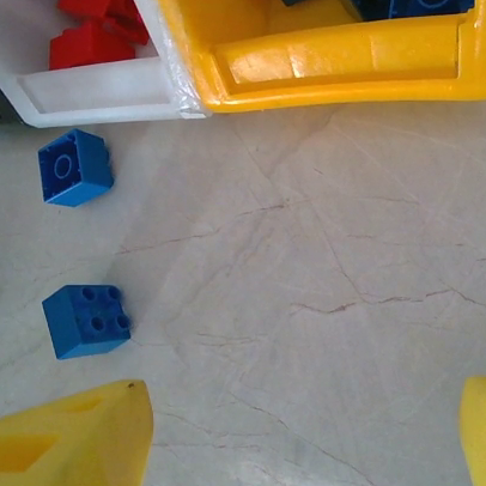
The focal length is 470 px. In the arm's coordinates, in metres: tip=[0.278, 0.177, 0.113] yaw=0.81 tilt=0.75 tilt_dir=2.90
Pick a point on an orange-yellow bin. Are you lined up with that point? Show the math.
Orange-yellow bin: pixel (350, 62)
Spot straight below the gripper: (411, 355)
Error right in the image ≈ -0.007 m
Error up in the image ≈ 0.105 m
Image right, in the arm's axes = (cos(yaw), sin(yaw)) = (cos(0.81), sin(0.81)) = (0.689, 0.724)
Image up, in the arm's axes = (-sin(yaw), cos(yaw)) = (-0.724, 0.689)
Move = error right × image right + error up × image up = -0.007 × (0.689, 0.724) + 0.105 × (-0.724, 0.689) = (-0.081, 0.067) m
New position = tip + move = (0.278, 0.177) + (-0.081, 0.067) = (0.197, 0.244) m
Distance to move = √((-0.081)² + 0.067²) = 0.105 m
Lined up (within 0.02 m)? 0.105 ≥ 0.02, so no
